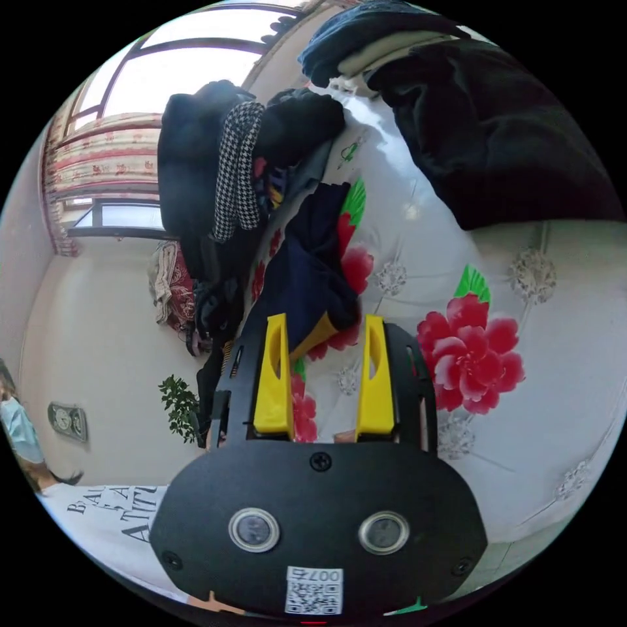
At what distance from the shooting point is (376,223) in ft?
0.556

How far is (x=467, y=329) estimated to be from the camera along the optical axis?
97mm

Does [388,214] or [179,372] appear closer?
[388,214]

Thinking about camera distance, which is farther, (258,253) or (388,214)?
(258,253)

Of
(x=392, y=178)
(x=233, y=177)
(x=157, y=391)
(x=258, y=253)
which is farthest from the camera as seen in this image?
(x=157, y=391)

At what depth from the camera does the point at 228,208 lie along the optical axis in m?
0.319

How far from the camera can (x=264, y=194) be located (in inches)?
13.68

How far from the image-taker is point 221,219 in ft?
1.081

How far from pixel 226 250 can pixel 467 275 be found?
0.619 metres

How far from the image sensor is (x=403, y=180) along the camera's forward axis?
0.138m

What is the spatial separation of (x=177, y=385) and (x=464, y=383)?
4.087ft

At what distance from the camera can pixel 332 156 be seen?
25.3 centimetres

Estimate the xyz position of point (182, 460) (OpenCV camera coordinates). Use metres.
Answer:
(-0.938, 0.993, 0.857)

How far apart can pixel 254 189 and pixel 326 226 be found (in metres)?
0.228

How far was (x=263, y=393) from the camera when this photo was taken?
0.071 metres

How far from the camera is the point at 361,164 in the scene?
19.1cm

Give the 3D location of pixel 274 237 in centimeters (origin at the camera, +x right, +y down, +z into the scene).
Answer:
(-10.9, -22.3, 45.7)

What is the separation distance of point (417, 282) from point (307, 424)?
234 mm

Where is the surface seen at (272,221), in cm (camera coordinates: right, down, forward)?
(-13.1, -30.2, 50.3)

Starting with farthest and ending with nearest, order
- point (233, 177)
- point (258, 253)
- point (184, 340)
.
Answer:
point (184, 340) > point (258, 253) > point (233, 177)

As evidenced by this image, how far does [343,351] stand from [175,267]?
146.9cm

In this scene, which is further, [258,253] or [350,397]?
[258,253]
